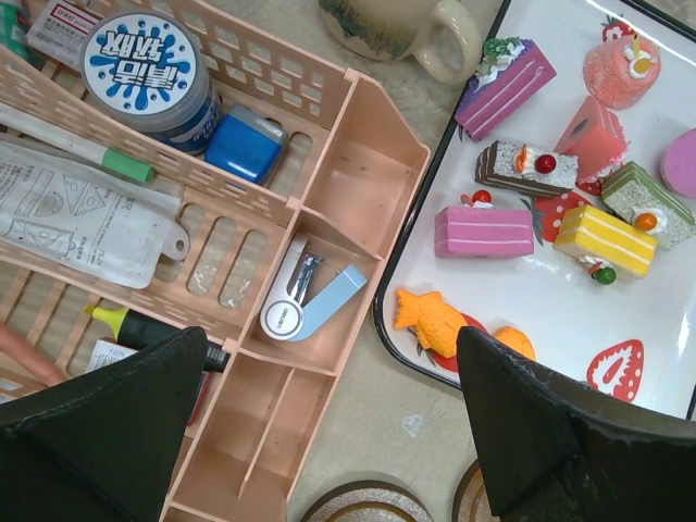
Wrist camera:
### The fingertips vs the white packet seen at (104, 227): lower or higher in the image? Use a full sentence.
In the image, the fingertips appear lower than the white packet seen at (104, 227).

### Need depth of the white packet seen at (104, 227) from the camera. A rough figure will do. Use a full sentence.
Seen from the camera, the white packet seen at (104, 227) lies at a depth of 262 mm.

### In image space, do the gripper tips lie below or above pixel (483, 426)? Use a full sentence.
The gripper tips appear above pixel (483, 426) in the picture.

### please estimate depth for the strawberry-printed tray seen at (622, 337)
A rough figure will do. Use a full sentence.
The photo places the strawberry-printed tray at a depth of 337 mm.

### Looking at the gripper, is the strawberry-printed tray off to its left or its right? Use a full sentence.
To reach the strawberry-printed tray, the hand has to go right.

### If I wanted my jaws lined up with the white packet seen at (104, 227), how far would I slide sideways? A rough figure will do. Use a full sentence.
Compared with the fingertips, the white packet seen at (104, 227) sits off to the side by 146 mm to the left.

